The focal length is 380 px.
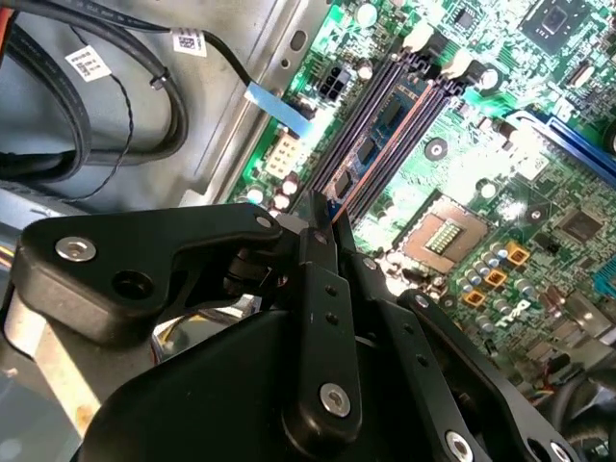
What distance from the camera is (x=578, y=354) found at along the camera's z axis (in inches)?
9.47

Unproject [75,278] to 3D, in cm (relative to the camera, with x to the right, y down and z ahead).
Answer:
(-3.9, 0.8, 6.3)

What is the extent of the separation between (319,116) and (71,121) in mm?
108

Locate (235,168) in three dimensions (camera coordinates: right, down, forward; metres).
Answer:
(-0.039, -0.033, 0.205)

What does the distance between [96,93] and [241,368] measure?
0.176 metres

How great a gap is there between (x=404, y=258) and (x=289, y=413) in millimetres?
175

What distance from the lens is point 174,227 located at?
0.089m

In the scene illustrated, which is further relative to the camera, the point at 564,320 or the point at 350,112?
the point at 564,320

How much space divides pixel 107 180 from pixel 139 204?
0.022 metres

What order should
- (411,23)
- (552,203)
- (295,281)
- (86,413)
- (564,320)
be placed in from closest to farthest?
1. (86,413)
2. (295,281)
3. (411,23)
4. (552,203)
5. (564,320)

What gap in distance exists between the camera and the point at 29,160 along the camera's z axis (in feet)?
0.583

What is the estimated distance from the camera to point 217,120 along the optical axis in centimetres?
19.6

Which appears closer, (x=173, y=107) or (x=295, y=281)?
(x=295, y=281)

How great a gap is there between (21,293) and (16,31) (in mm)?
131

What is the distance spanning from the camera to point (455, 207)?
210 millimetres

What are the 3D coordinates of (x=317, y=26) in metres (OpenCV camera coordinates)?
(0.004, -0.093, 0.172)

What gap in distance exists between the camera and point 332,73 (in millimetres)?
162

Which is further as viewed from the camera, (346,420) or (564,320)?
(564,320)

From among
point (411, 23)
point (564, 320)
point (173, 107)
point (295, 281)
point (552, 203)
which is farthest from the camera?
point (564, 320)

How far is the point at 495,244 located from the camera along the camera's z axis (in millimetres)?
223

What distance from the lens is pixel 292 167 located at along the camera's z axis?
18.7 centimetres

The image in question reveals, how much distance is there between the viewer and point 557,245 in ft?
0.713

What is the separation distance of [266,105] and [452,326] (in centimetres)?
11.6
